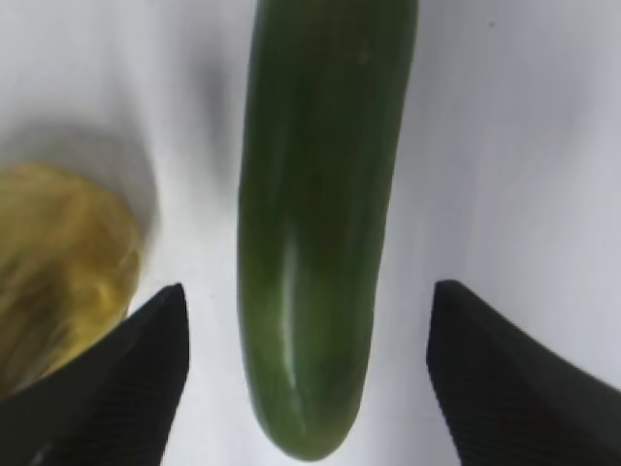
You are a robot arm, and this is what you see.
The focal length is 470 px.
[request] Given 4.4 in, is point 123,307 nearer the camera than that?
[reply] No.
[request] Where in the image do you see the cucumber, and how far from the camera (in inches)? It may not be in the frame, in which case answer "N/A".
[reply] 311,243, 5.2 in
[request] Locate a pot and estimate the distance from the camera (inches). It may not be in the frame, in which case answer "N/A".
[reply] N/A
